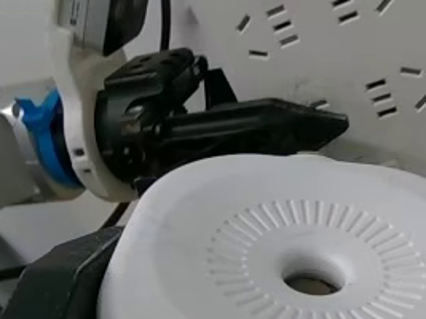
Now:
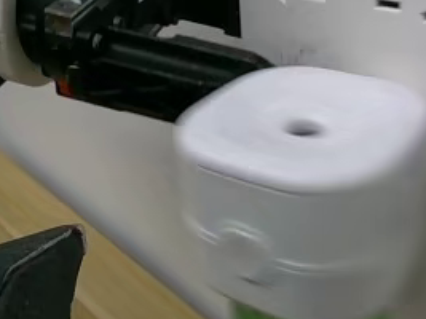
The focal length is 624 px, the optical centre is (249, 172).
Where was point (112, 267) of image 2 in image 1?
out of view
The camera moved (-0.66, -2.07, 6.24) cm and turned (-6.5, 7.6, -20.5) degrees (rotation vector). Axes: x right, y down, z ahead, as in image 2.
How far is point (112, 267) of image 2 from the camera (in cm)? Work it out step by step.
Match in image 1: out of view, so can't triangulate
Depth by eye ≈ 47.4 cm
